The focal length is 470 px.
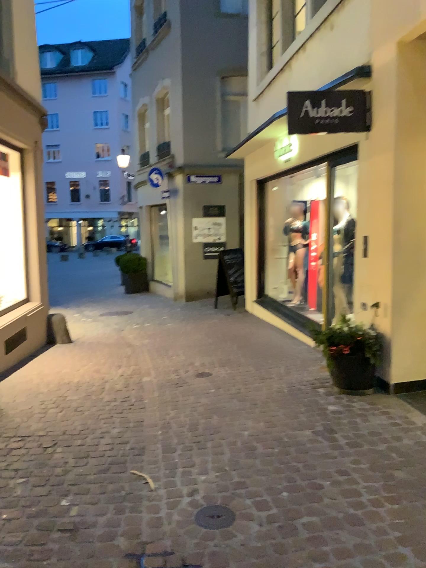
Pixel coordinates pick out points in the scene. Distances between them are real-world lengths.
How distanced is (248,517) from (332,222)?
3363 millimetres

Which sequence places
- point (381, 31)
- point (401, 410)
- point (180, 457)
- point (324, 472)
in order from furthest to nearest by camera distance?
point (381, 31) > point (401, 410) > point (180, 457) > point (324, 472)

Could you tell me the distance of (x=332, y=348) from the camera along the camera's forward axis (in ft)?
13.4

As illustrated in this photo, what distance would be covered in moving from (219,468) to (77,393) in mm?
1980

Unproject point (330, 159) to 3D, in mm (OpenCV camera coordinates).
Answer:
(1208, -1203, 4801)

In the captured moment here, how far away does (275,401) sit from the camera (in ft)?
12.9

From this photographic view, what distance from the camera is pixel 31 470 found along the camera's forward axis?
2.80 m

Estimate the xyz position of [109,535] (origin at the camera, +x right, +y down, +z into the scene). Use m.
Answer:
(-0.48, 1.19, 2.18)

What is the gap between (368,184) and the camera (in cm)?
421

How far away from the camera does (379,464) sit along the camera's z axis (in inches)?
109

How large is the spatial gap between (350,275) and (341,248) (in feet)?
1.00

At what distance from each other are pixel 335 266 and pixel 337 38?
2.19 meters

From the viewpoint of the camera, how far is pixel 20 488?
8.48 feet

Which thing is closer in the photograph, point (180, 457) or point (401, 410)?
point (180, 457)

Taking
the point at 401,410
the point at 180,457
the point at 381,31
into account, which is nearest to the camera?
the point at 180,457

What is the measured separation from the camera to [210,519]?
7.48ft

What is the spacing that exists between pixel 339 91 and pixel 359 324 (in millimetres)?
2161

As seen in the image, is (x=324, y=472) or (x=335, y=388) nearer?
(x=324, y=472)

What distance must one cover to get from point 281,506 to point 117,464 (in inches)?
41.7

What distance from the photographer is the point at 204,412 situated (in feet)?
12.3

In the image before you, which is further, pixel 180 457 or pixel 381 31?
pixel 381 31

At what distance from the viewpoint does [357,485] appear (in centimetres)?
253

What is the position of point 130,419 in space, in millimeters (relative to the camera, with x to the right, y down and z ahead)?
(-627, 1093, 3637)
